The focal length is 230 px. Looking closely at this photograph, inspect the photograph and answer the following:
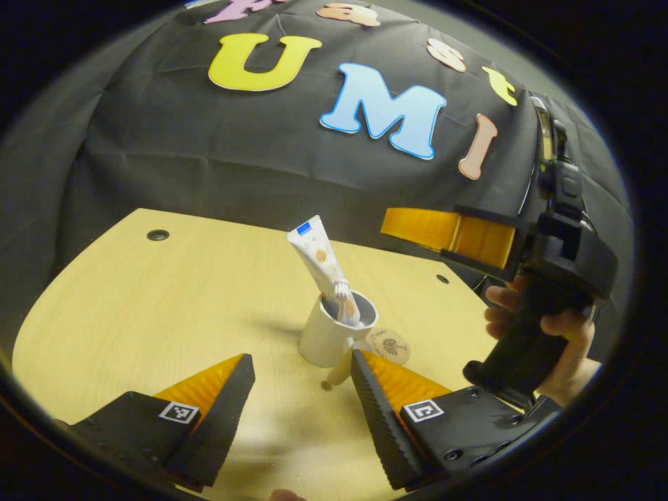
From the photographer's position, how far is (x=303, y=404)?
0.213 meters

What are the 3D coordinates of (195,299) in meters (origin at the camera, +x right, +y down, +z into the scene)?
(-0.223, 0.092, 0.303)

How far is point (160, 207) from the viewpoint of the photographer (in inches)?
21.13

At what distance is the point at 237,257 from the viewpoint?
0.451 meters

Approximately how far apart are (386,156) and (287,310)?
57.0 cm

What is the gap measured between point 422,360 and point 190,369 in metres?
0.375

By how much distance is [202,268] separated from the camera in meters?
0.377

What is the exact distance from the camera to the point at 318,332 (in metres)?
0.259

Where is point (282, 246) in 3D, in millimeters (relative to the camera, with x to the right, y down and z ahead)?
(-133, -11, 563)

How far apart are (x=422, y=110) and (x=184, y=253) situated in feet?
2.711

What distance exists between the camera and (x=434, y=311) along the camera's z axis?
50.3 cm

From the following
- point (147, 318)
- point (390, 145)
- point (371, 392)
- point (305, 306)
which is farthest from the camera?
point (390, 145)

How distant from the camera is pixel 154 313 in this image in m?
0.243

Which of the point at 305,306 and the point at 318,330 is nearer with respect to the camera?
the point at 318,330

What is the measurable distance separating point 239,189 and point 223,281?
1.145 feet

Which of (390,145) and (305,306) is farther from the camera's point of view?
(390,145)

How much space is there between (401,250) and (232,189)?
0.604m

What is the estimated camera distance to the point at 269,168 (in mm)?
574

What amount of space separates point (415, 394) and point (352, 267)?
49.1 cm

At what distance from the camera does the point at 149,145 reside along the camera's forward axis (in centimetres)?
43.7

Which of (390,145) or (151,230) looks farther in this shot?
(390,145)

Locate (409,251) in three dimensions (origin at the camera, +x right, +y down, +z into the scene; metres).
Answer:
(0.277, 0.003, 0.780)

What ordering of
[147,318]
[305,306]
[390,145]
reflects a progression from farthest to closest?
[390,145]
[305,306]
[147,318]
